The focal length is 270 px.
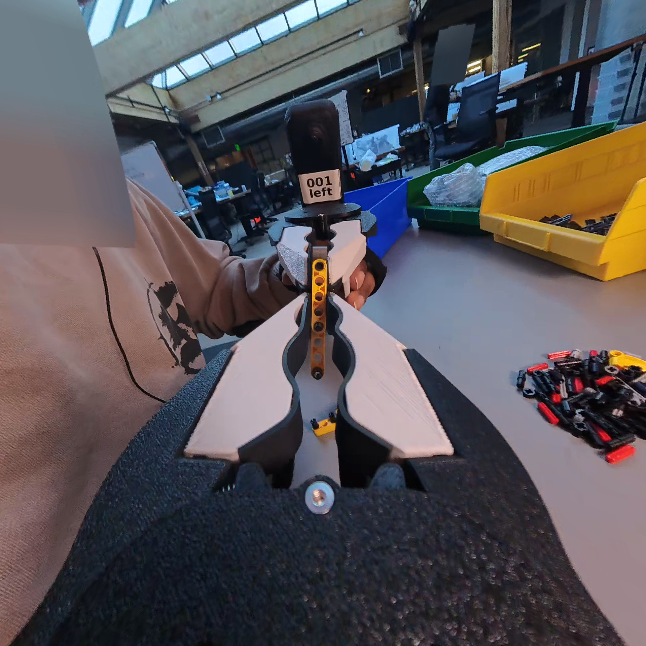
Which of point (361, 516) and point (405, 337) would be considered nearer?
point (361, 516)

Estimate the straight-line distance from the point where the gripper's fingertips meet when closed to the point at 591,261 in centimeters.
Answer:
30.1

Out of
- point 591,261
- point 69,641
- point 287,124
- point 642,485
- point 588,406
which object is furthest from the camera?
point 591,261

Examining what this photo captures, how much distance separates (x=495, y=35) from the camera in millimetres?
3930

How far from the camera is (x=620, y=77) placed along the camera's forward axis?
385.4 cm

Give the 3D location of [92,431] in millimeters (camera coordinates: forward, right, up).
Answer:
(177, -151, -71)

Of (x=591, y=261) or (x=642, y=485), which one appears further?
(x=591, y=261)

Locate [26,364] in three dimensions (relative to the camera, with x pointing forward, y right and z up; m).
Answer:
(0.159, -0.173, -0.024)

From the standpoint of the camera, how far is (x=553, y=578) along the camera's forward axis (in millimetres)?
45

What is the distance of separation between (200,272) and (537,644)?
0.424 m

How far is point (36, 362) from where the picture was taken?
163 mm

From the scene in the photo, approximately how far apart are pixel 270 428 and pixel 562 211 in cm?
57.5

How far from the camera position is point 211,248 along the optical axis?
41.7 centimetres

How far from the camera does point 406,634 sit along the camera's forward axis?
0.123ft

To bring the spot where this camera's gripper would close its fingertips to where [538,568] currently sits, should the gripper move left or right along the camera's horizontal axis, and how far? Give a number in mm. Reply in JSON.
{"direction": "right", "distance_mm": 37}

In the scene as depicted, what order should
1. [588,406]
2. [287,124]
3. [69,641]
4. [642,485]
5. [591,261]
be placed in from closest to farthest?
1. [69,641]
2. [642,485]
3. [588,406]
4. [287,124]
5. [591,261]

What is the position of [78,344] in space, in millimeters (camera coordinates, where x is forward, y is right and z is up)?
(190, -171, -15)

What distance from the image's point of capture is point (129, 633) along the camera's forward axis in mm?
37

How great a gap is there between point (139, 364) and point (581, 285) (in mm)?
446

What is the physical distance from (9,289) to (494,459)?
0.258 metres

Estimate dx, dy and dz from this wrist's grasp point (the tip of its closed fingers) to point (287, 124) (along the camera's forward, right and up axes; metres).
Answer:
(0.071, -0.029, 0.149)

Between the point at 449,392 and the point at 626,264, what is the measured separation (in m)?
0.345

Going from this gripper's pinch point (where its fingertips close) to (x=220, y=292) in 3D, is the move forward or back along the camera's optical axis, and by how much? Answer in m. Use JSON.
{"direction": "forward", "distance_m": 0.247}

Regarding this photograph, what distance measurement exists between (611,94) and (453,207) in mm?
6219

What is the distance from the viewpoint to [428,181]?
0.604 metres

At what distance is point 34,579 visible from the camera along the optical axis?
133mm
